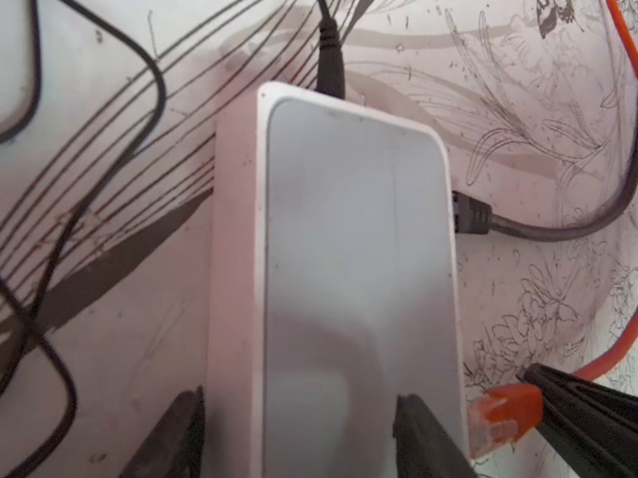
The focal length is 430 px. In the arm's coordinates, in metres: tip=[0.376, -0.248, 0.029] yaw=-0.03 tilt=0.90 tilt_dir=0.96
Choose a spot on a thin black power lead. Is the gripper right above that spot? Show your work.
Thin black power lead: at (477, 220)
Where the gripper would land: (294, 423)
Offset right in the picture ≈ 0.080 m
Offset up in the picture ≈ 0.049 m
Picture right, in the arm's axes = (cos(yaw), sin(yaw)) = (cos(-0.03), sin(-0.03)) = (1.000, -0.030)
Picture up, in the arm's axes = (-sin(yaw), cos(yaw)) = (0.030, 1.000)
Move = offset right × picture right + offset up × picture up = 0.080 × (1.000, -0.030) + 0.049 × (0.030, 1.000) = (0.081, 0.047) m
Target = tip + move = (0.376, -0.248) + (0.081, 0.047) = (0.457, -0.201) m
Length of the move = √(0.081² + 0.047²) = 0.094 m
Lined up (within 0.02 m)? 0.094 ≥ 0.02, so no
